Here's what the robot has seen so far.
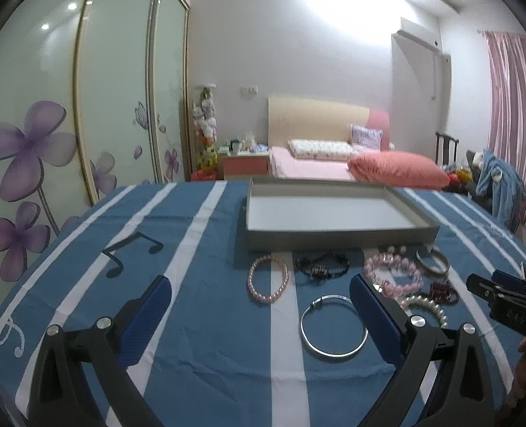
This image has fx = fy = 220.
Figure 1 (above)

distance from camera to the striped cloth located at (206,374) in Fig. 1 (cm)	13.4
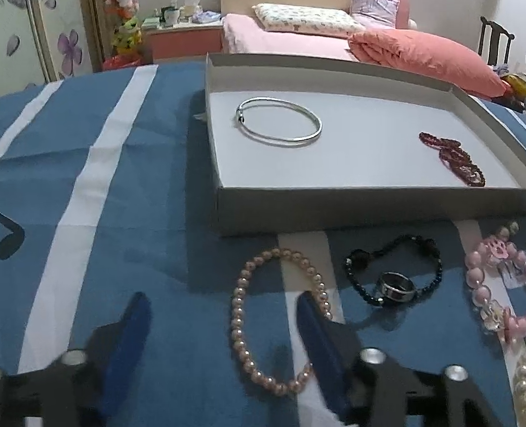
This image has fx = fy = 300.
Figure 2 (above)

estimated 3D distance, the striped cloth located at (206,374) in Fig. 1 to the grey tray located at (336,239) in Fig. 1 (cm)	22.2
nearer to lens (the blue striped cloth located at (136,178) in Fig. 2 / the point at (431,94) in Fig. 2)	blue striped cloth located at (136,178) in Fig. 2
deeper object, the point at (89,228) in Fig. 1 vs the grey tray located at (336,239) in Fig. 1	point at (89,228) in Fig. 1
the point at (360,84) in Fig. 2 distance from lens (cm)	31.1
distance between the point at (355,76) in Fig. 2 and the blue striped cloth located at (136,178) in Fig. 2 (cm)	26.2
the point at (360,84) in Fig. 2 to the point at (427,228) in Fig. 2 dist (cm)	20.3
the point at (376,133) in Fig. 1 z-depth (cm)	212.7
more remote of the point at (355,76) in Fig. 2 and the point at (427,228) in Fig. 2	point at (355,76) in Fig. 2
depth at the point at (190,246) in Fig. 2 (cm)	15.6
